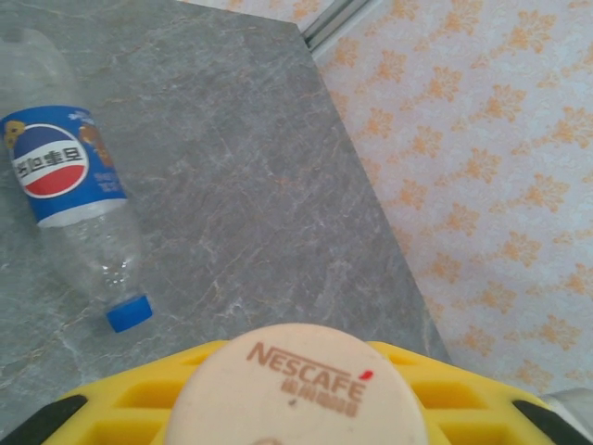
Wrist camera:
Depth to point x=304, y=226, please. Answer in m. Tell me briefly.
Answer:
The depth is 0.480 m.
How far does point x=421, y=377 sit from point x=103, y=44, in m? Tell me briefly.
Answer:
Roughly 0.422 m in a straight line.
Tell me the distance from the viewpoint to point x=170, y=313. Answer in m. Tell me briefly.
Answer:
Its depth is about 0.326 m.
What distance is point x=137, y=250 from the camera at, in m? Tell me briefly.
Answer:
Its depth is about 0.280 m.
